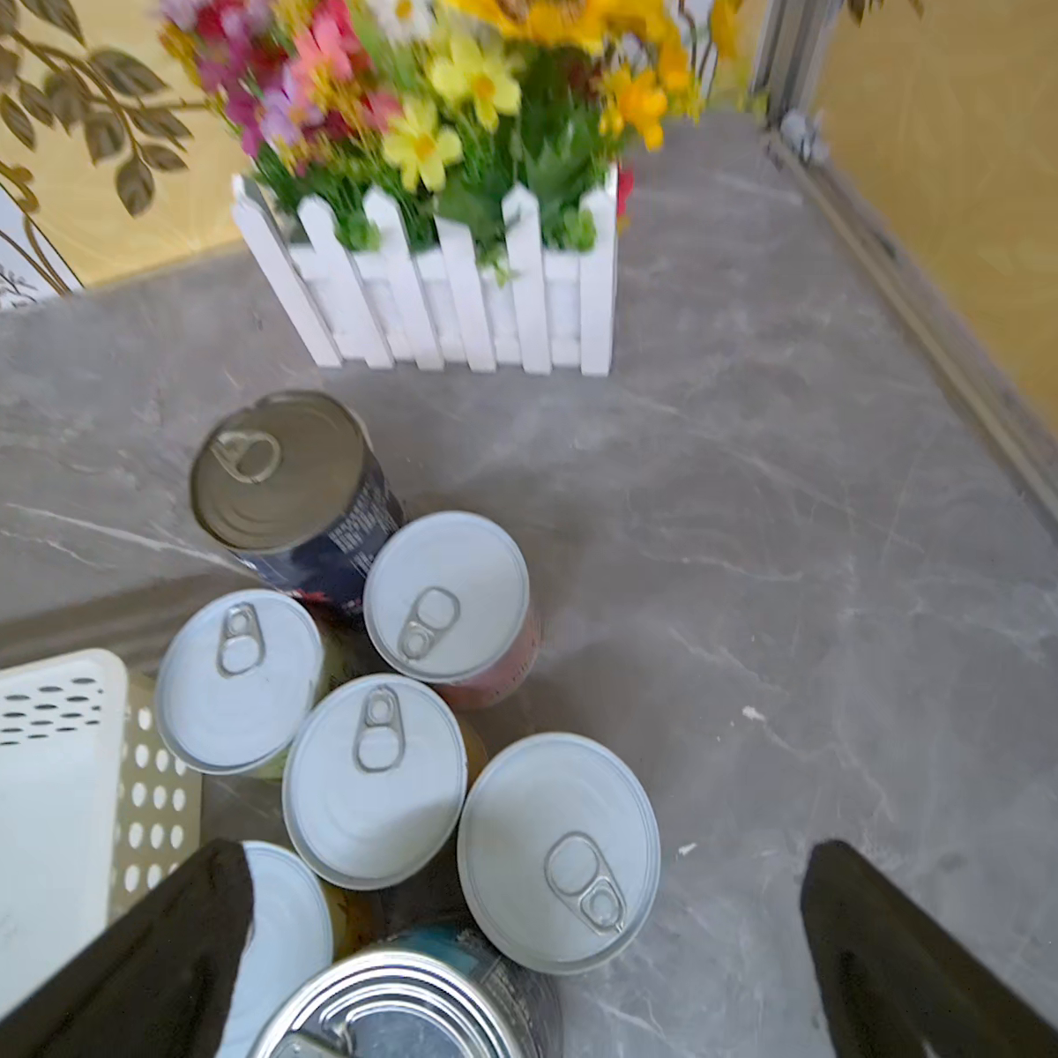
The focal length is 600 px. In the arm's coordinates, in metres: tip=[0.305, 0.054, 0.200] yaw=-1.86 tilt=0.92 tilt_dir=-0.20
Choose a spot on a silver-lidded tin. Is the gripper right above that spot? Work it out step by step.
Silver-lidded tin: pixel (429, 997)
Going straight down, the gripper lands at: (559, 856)
Error right in the picture ≈ -0.035 m
Error up in the picture ≈ -0.032 m
Picture right, in the arm's axes = (cos(yaw), sin(yaw)) = (cos(-1.86), sin(-1.86)) = (-0.285, -0.958)
Picture up, in the arm's axes = (-sin(yaw), cos(yaw)) = (0.958, -0.285)
Move = error right × picture right + error up × picture up = -0.035 × (-0.285, -0.958) + (-0.032) × (0.958, -0.285) = (-0.021, 0.043) m
New position = tip + move = (0.305, 0.054) + (-0.021, 0.043) = (0.284, 0.097) m
Distance to move = √((-0.021)² + 0.043²) = 0.048 m
Lined up (within 0.02 m)? 0.048 ≥ 0.02, so no
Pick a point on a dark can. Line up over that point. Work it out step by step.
Dark can: pixel (294, 501)
Going straight down, the gripper lands at: (559, 856)
Error right in the picture ≈ -0.102 m
Error up in the picture ≈ 0.120 m
Picture right, in the arm's axes = (cos(yaw), sin(yaw)) = (cos(-1.86), sin(-1.86)) = (-0.285, -0.958)
Picture up, in the arm's axes = (-sin(yaw), cos(yaw)) = (0.958, -0.285)
Move = error right × picture right + error up × picture up = -0.102 × (-0.285, -0.958) + 0.120 × (0.958, -0.285) = (0.144, 0.064) m
New position = tip + move = (0.305, 0.054) + (0.144, 0.064) = (0.449, 0.118) m
Distance to move = √(0.144² + 0.064²) = 0.158 m
Lined up already (within 0.02 m)? 0.158 ≥ 0.02, so no
